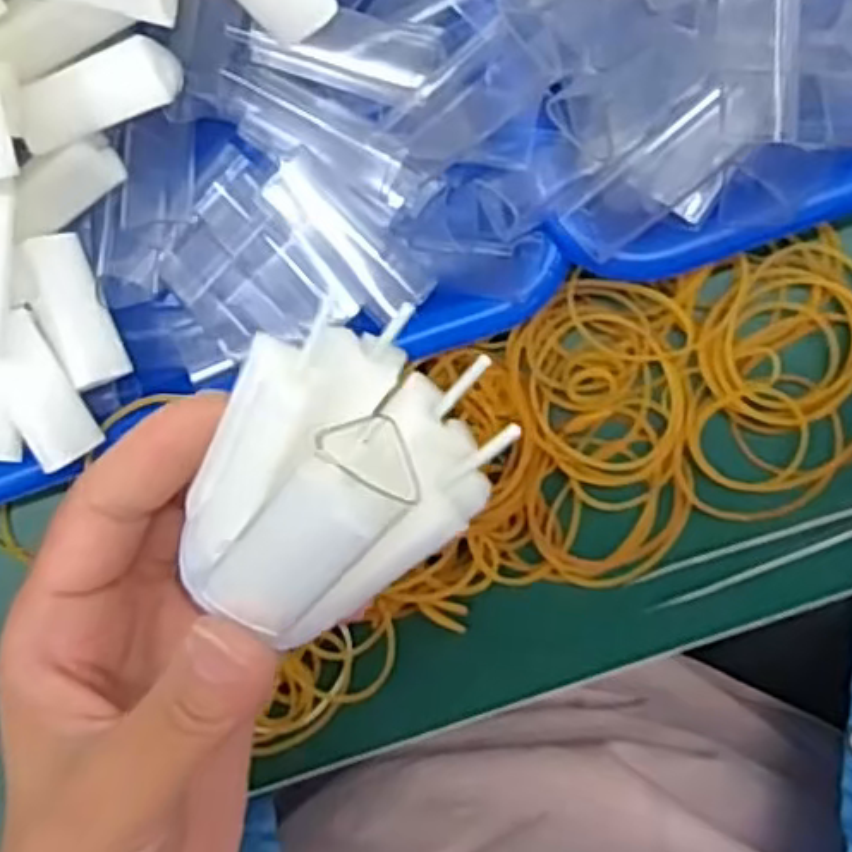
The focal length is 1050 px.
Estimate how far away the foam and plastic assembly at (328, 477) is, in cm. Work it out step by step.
Edges: (410, 305), (253, 632)
Actual span ≈ 6.8 cm
Span in the image = √((410 - 253)² + (632 - 305)²) = 363 px
Depth = focal length · actual span / span in the image = 1050 · 6.8 / 363 = 19.7 cm
